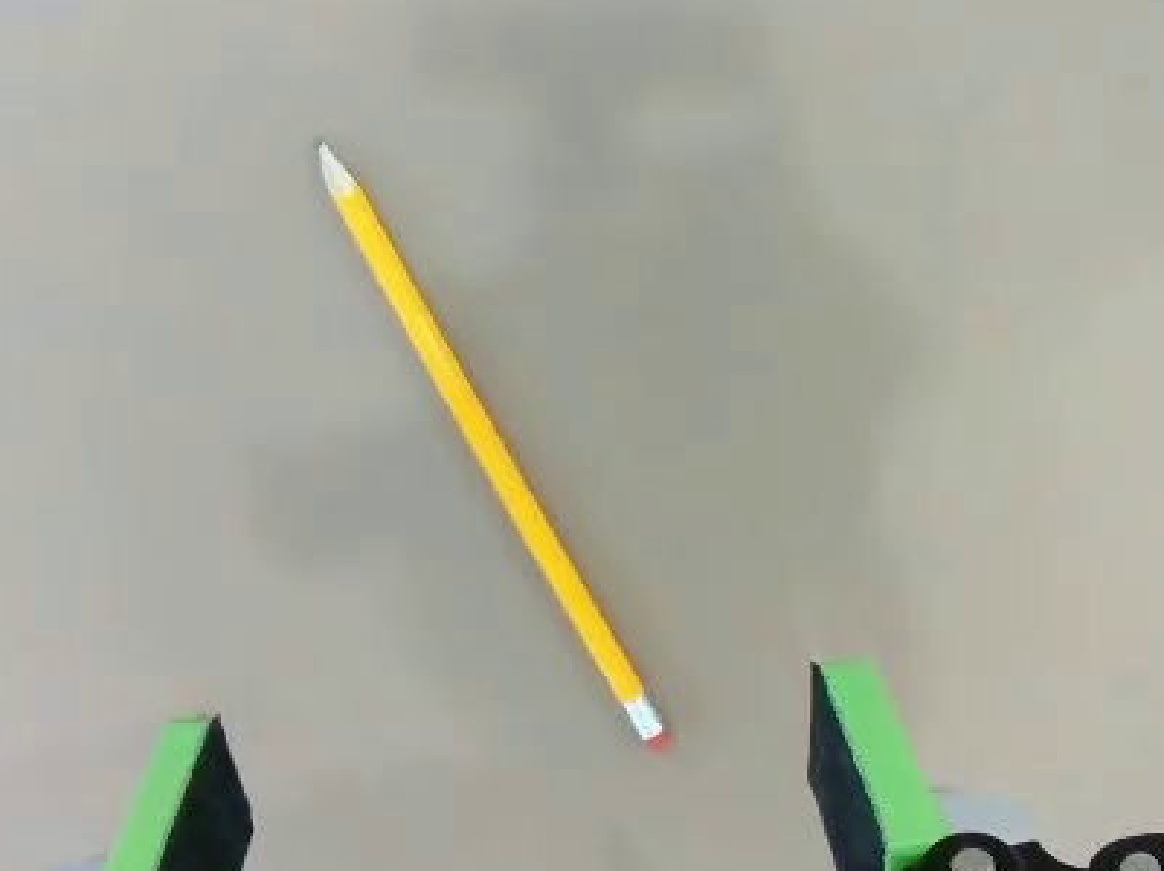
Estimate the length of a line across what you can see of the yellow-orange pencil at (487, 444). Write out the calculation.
Physical size ≈ 18.5 cm
Edge pixels: (319, 147), (658, 746)
Apparent size = √((658 - 319)² + (746 - 147)²) = 688 px
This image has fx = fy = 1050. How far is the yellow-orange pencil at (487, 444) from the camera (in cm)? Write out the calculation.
Depth = focal length × physical size / apparent size = 1050 × 18.5 / 688 = 28.2 cm
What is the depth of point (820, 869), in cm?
28.8
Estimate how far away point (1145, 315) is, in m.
0.240
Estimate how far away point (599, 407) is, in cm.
26.6
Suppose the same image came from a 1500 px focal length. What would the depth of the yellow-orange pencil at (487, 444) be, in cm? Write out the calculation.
Depth = focal length × physical size / apparent size = 1500 × 18.5 / 688 = 40.3 cm
